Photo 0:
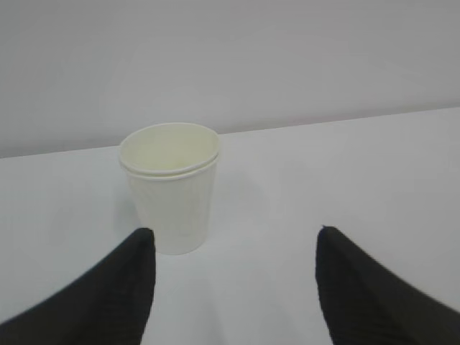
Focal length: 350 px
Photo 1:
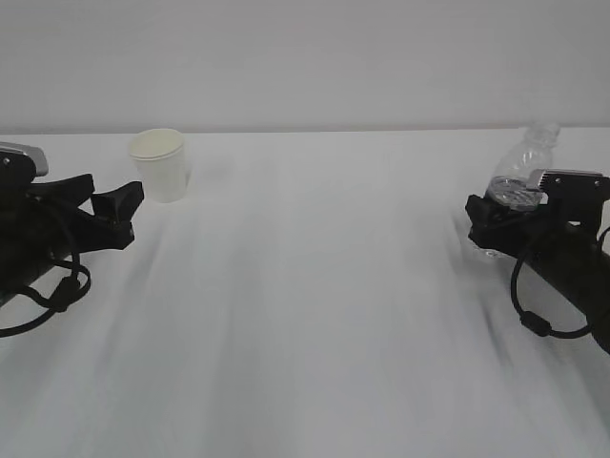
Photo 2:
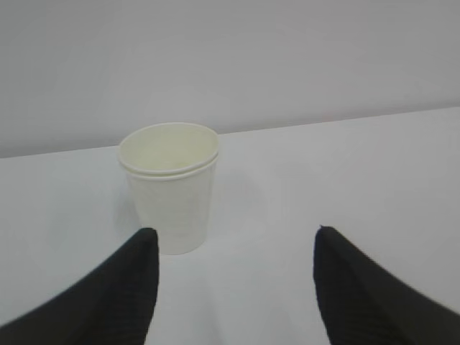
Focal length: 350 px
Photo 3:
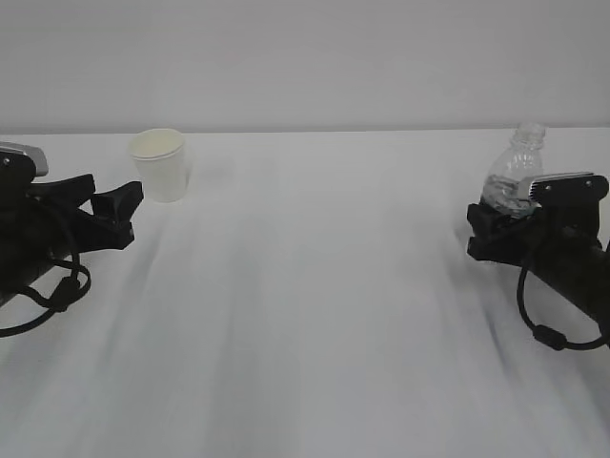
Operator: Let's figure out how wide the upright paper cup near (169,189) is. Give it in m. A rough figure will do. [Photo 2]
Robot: 0.06 m
